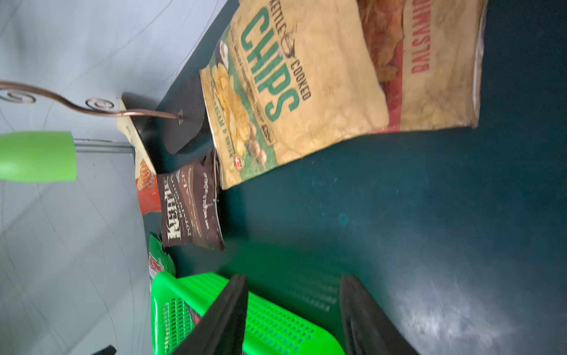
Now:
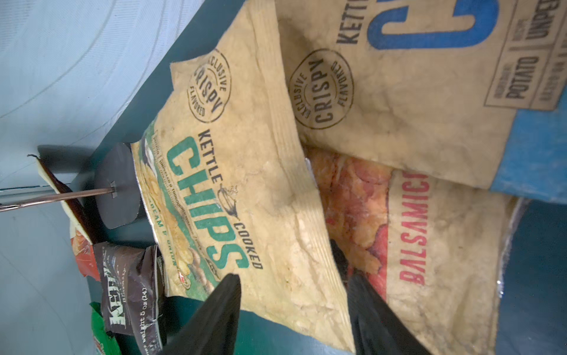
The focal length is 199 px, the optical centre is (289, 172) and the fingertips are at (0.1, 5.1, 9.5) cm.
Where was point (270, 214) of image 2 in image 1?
[320, 34]
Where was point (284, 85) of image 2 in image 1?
out of view
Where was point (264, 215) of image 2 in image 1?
[315, 38]
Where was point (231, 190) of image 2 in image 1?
[292, 31]
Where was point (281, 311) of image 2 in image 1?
[324, 125]
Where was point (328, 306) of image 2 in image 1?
[360, 94]
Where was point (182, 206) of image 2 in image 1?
[248, 79]
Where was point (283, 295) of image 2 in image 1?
[326, 105]
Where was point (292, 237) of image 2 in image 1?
[335, 44]
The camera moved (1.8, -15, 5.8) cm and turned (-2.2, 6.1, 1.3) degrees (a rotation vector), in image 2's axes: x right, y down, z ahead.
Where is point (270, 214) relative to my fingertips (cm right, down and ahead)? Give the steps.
Same point in image 1: (320, 34)
Lens distortion: small, but non-square pixels can throw off triangulation
Estimated depth ≈ 12.8 cm
Right of the camera ≈ -1.2 cm
Down from the camera ≈ 2.5 cm
Offset = (right, down, depth) − fingertips = (-1.2, 2.5, 12.8) − (0.1, 5.1, 9.5) = (-1.3, -2.6, 3.3) cm
Between the fingers? no
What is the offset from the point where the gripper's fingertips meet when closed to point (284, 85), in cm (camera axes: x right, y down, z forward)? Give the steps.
Same point in image 1: out of view, so can't triangulate
Estimated depth ≈ 10.4 cm
Right of the camera ≈ -0.3 cm
Down from the camera ≈ -4.3 cm
Offset = (right, down, depth) − fingertips = (-0.3, -4.3, 10.4) − (0.1, 5.1, 9.5) = (-0.4, -9.4, 0.9) cm
Between the fingers? no
